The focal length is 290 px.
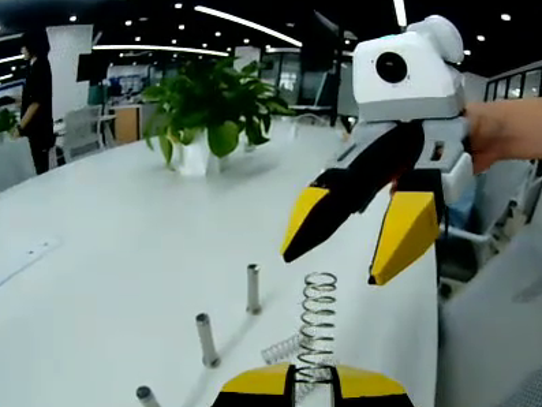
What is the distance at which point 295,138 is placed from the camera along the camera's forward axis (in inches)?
51.21

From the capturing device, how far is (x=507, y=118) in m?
0.182

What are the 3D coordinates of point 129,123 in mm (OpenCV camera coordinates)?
(-2255, -1311, 4074)

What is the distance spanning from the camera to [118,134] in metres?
4.105

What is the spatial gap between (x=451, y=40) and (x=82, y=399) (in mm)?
408

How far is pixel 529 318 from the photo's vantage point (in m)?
0.165

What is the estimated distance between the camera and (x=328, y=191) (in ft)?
0.537

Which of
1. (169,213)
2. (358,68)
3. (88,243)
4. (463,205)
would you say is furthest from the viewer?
(463,205)

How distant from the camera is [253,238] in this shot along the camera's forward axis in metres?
0.447

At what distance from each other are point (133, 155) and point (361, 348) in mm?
977

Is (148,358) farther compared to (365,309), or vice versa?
(365,309)

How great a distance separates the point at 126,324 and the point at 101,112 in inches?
131.95

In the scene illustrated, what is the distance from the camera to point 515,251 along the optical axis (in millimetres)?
221

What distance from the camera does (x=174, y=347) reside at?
0.245m

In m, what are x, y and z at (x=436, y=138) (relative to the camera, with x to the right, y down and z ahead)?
(0.099, -0.043, 0.153)

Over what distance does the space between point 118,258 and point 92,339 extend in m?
0.154

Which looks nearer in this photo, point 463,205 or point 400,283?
point 400,283
